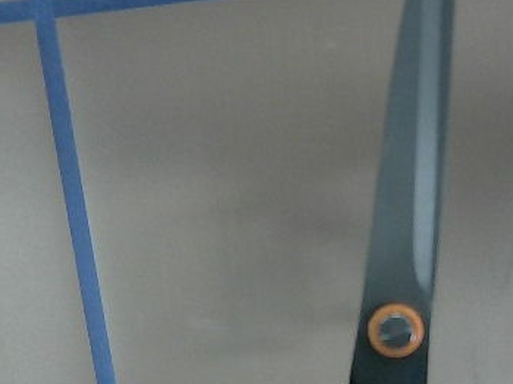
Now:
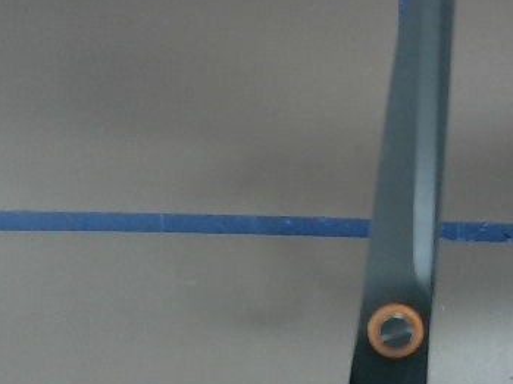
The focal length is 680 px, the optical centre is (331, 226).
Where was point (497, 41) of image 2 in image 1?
out of view
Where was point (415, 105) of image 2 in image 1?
moved
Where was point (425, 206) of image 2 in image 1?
moved
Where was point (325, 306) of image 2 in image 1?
[486, 54]
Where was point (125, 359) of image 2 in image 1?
[269, 142]
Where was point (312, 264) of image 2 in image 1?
[466, 6]
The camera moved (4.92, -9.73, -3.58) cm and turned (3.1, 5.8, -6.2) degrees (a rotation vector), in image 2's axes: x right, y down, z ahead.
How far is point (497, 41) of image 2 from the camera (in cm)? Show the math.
In image 1: out of view, so can't triangulate
Estimated depth ≈ 34.7 cm
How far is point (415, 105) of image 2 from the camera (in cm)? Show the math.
In image 1: it moved, so can't triangulate
Estimated depth ≈ 13.8 cm
